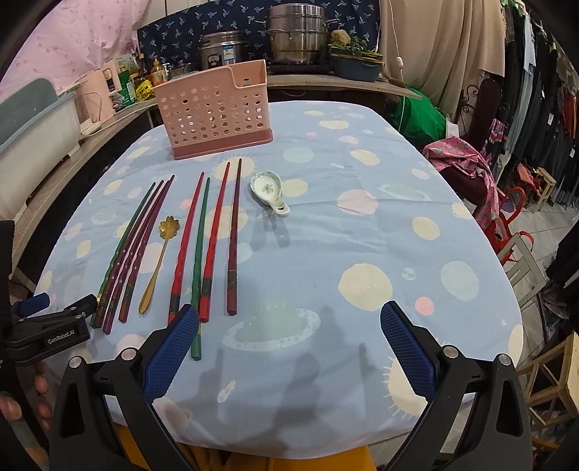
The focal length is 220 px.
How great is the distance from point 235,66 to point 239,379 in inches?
16.94

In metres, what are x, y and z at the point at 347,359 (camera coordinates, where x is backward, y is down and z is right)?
(-0.144, 0.084, 0.041)

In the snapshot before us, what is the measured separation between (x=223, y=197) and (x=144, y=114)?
728mm

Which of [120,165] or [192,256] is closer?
[192,256]

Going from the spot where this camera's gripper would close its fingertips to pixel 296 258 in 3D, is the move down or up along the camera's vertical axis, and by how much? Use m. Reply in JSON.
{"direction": "up", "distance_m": 0.023}

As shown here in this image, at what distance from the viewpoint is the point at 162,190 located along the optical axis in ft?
0.934

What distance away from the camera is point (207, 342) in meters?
0.155

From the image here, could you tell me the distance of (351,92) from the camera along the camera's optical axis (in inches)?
30.03

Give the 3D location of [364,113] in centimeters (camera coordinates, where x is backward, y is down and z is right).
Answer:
(-48.4, -33.4, 19.0)

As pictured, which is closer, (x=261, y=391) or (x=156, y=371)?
(x=156, y=371)

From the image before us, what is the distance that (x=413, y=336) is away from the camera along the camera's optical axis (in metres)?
0.078

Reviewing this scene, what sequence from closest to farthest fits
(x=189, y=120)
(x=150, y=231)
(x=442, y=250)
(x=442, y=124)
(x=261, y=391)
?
(x=261, y=391)
(x=442, y=250)
(x=150, y=231)
(x=189, y=120)
(x=442, y=124)

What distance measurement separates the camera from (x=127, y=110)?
0.572m

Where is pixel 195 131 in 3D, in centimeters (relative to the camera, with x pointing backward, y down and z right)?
(-31.6, -18.6, -15.8)

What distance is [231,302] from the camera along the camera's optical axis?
173 millimetres

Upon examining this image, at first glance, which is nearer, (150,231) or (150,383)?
(150,383)

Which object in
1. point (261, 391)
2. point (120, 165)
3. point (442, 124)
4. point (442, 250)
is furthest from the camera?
point (442, 124)

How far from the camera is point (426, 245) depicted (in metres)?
0.205

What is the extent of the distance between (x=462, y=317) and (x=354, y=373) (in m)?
0.114

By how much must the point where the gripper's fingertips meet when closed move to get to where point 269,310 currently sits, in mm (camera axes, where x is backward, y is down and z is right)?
(-43, 17, -18)

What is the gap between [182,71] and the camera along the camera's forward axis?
0.840 m

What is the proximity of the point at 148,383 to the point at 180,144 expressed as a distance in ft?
1.253

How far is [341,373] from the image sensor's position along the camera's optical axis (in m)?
0.137

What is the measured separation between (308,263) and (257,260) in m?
0.046

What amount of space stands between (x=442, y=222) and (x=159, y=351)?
0.288m

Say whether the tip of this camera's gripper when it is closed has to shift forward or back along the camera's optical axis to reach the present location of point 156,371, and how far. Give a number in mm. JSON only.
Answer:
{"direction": "back", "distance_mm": 67}

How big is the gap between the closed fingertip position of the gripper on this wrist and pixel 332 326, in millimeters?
51
